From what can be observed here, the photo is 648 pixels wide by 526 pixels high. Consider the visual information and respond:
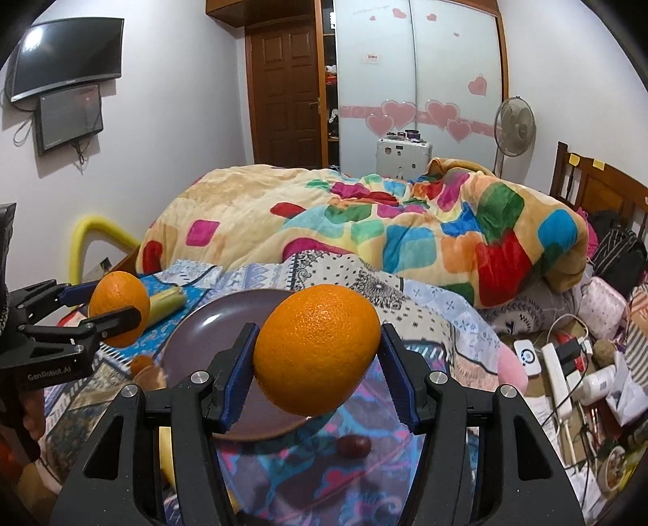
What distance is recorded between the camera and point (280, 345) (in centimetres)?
8.6

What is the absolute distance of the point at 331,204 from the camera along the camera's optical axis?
0.69 metres

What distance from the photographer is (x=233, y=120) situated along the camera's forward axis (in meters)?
2.23

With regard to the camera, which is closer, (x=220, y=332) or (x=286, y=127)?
(x=220, y=332)

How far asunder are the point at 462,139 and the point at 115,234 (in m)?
2.50

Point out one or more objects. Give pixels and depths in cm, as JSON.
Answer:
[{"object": "plate", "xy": [203, 336], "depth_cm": 26.2}, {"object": "dark date", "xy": [354, 445], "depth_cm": 15.3}, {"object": "yellow-green stalk", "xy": [166, 302], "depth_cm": 29.6}]

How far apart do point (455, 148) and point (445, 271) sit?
5.739 feet

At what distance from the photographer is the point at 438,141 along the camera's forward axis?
1634mm

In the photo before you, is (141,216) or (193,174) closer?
(141,216)

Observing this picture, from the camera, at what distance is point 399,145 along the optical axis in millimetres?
1442

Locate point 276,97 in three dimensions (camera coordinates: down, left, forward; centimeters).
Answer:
(-182.5, 43.4, 219.4)

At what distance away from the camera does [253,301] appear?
12.03 inches

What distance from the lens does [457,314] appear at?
41.8cm

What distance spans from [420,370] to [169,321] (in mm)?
328

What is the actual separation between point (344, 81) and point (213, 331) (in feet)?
6.69

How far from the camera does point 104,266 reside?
102.9 centimetres

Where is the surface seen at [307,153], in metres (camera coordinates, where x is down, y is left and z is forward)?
(-1.229, 0.098, 2.484)

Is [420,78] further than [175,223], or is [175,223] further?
[420,78]
